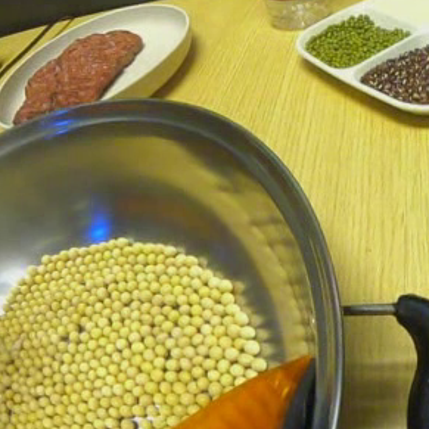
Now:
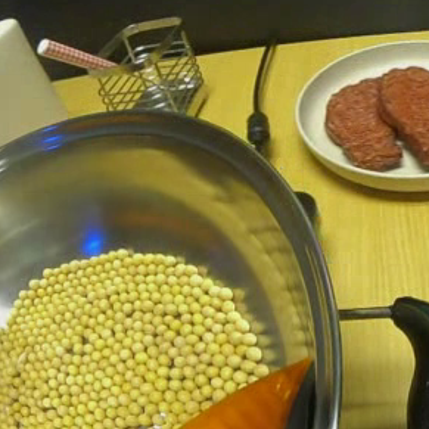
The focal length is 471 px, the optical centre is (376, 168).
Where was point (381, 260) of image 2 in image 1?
out of view
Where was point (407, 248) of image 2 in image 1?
hidden
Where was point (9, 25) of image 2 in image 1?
out of view
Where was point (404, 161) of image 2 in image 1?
hidden
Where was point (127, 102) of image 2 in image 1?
out of view
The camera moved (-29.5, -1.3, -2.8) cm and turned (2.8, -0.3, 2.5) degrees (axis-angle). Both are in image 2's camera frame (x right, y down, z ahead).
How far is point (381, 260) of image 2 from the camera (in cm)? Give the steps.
Match in image 1: out of view, so can't triangulate
Estimated depth ≈ 30.4 cm
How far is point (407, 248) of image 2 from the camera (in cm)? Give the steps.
Match in image 1: hidden, so can't triangulate
Estimated depth ≈ 31.0 cm
